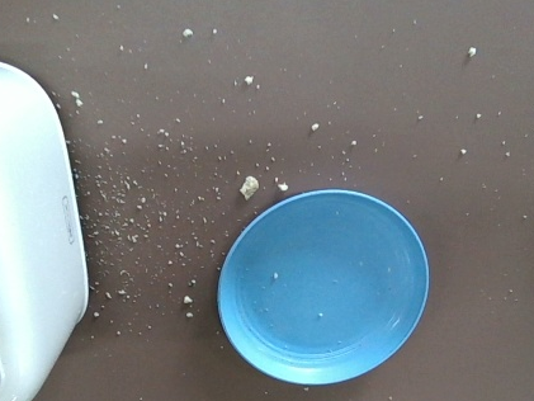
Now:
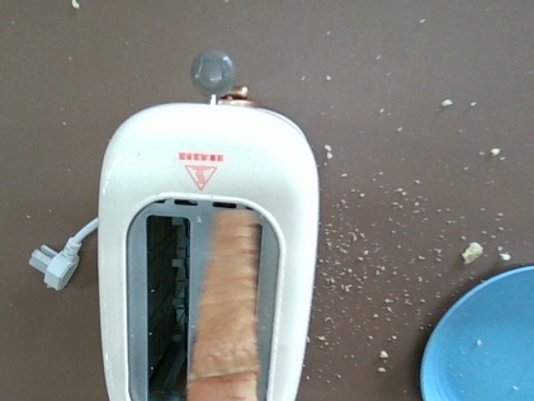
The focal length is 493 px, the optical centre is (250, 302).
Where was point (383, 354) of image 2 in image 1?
[187, 299]
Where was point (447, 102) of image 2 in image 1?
[187, 31]
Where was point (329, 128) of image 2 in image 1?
[71, 73]
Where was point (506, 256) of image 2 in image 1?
[284, 187]
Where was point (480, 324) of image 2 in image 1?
[272, 257]
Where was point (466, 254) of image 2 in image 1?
[243, 189]
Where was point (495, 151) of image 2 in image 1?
[249, 80]
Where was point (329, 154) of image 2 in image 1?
[78, 101]
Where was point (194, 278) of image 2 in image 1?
out of view
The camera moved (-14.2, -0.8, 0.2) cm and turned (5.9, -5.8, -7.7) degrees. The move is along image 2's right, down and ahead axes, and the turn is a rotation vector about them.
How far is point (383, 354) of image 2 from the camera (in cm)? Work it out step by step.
Same point in image 1: (187, 299)
Lens distortion: small
Without the rotation = (187, 299) rotated by (-5.9, 5.8, 7.7) degrees = (235, 345)
Shift in x = 235 - 383 = -148 px
Pixels from centre = 235 - 250 = -15 px
Depth = (focal length * move right - pixels from centre * move ahead) / shift = (493 * (-14.2) - (-15) * 0.2) / (-148) = (-7000.6 - (-3)) / (-148) = -6997.6 / (-148) = 47.3 cm
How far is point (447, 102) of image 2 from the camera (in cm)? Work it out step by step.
Same point in image 1: (187, 31)
Lens distortion: small
Without the rotation = (187, 31) rotated by (-5.9, 5.8, 7.7) degrees = (271, 92)
Shift in x = 271 - 447 = -176 px
Pixels from centre = 271 - 250 = 21 px
Depth = (focal length * move right - pixels from centre * move ahead) / shift = (493 * (-14.2) - 21 * 0.2) / (-176) = (-7000.6 - 4.2) / (-176) = -7004.8 / (-176) = 39.8 cm
